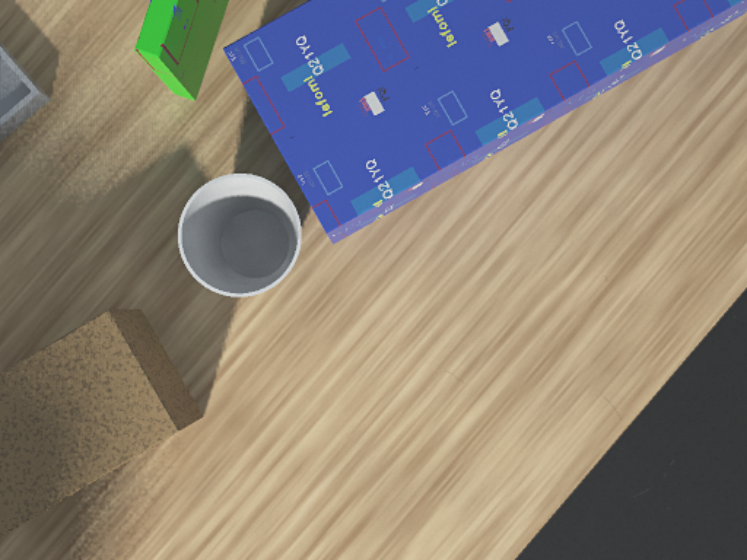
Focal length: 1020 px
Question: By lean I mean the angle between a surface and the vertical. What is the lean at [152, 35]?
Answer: Approx. 90 degrees

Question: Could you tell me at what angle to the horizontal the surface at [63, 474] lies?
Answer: Approx. 0 degrees

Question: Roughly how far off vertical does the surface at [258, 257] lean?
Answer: Approx. 90 degrees

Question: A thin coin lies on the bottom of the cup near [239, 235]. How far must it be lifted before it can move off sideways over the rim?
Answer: Approx. 6 centimetres

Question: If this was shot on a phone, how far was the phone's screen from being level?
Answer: Approx. 2 degrees

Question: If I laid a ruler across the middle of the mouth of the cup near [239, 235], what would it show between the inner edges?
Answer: Approx. 5 centimetres

